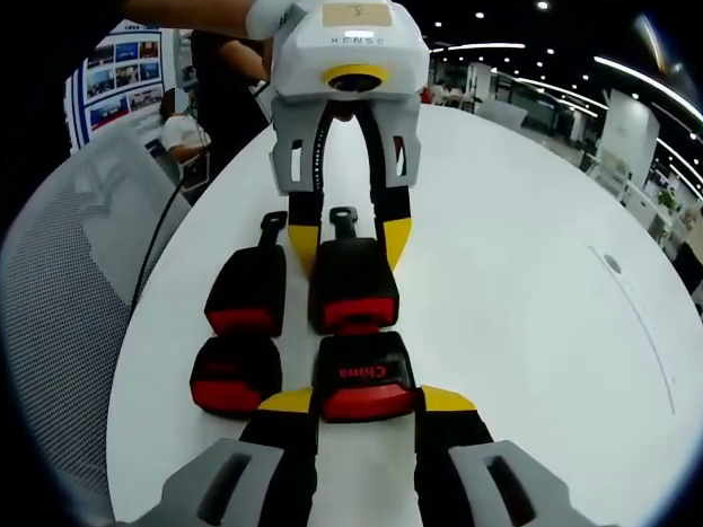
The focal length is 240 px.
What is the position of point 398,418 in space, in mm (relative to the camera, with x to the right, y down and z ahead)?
(27, 88, 114)

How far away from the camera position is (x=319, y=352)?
119mm

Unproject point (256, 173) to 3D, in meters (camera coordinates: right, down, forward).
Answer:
(-0.169, -0.162, 0.382)

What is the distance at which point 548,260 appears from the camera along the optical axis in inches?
7.90

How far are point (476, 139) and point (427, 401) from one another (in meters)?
0.727

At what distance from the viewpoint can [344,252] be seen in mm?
173

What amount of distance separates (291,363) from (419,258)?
0.451 feet

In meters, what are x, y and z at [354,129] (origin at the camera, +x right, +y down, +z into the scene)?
(0.007, -0.372, 0.589)

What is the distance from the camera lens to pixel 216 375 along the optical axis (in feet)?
0.339

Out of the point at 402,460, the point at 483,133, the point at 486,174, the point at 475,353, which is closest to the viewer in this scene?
the point at 402,460

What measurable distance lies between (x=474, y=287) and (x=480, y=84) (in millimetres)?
6193

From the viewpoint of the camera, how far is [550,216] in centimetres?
26.9

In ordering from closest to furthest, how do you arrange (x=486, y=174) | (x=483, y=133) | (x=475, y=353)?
(x=475, y=353)
(x=486, y=174)
(x=483, y=133)

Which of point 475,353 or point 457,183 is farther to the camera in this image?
point 457,183

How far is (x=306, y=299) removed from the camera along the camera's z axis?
0.591 ft

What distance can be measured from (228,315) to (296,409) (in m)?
0.084

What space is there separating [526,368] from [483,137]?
74.5 cm

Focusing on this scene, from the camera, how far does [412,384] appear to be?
0.103 m

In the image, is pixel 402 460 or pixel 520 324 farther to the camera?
pixel 520 324

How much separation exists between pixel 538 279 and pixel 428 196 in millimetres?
171

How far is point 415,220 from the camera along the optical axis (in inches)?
9.91

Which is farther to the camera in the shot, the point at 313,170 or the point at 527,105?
the point at 527,105

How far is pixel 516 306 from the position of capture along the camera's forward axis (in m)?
0.163
